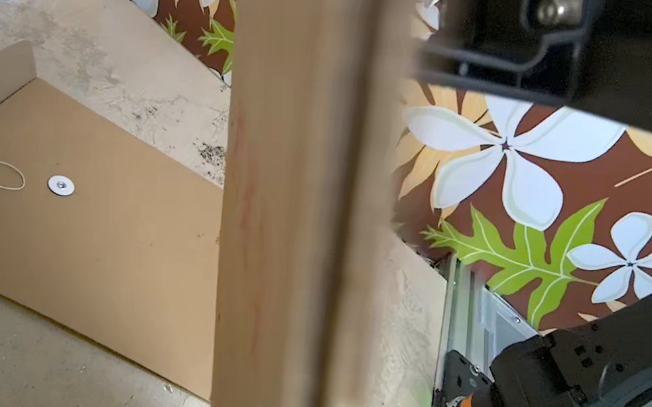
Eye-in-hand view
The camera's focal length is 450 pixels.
The depth of pixel x=65, y=54 is 20.4 inches.
The camera is separated from pixel x=644, y=75 by 4.6 inches.
Along the optical axis, pixel x=180, y=181 lies beyond pixel x=647, y=59 by 15.2 inches.
The distance between the lens and pixel x=140, y=194 is 18.0 inches.
